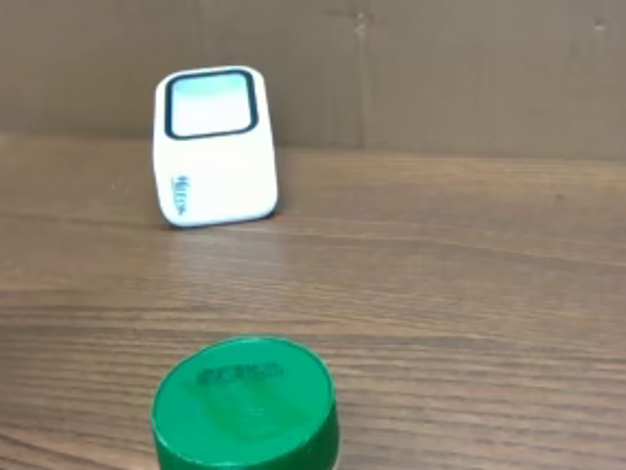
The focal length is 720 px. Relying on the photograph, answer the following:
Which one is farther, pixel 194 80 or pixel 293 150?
pixel 293 150

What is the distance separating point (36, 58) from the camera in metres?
0.723

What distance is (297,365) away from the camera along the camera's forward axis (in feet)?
0.884

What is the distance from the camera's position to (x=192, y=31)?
0.653 meters

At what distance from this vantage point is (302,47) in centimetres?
62.7

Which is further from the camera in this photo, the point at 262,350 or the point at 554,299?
the point at 554,299

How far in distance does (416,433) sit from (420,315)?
95 millimetres

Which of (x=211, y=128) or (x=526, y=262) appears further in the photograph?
(x=211, y=128)

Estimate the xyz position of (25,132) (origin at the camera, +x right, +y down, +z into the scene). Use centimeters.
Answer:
(-31.2, -11.1, 76.4)

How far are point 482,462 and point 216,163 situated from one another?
0.945ft

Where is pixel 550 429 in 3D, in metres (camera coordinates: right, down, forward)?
(0.113, 0.092, 0.346)

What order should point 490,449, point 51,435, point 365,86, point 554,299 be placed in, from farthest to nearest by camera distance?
point 365,86 > point 554,299 > point 51,435 > point 490,449

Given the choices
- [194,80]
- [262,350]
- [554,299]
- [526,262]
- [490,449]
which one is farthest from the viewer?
[194,80]

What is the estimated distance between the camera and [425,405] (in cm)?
36.6

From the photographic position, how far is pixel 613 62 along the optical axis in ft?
1.819

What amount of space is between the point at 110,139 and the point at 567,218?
0.452m

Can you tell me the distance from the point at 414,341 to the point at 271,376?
16.1 cm

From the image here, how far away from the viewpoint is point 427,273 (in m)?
0.470

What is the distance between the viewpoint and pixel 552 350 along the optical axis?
394 millimetres

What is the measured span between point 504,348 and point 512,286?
0.061 m

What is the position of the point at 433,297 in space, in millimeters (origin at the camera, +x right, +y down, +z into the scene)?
(75, 38, 445)

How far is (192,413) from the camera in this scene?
0.253 m

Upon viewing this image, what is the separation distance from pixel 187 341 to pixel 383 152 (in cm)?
29.4
